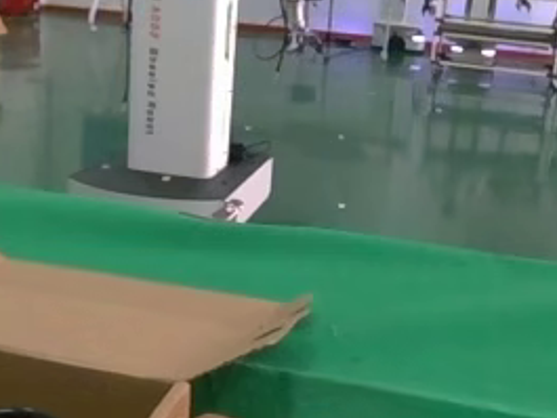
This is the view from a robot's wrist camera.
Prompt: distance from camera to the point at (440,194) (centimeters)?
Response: It's roughly 351.9 cm from the lens.

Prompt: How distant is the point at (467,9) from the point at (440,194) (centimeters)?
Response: approx 288.4 cm

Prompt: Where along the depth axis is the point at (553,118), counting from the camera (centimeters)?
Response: 496.1 cm, roughly.

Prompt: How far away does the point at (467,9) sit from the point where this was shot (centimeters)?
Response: Somewhere near 594.0 cm.

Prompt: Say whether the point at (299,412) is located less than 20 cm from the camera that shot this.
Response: No

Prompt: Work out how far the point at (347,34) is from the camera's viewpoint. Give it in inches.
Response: That's 254.2 in.

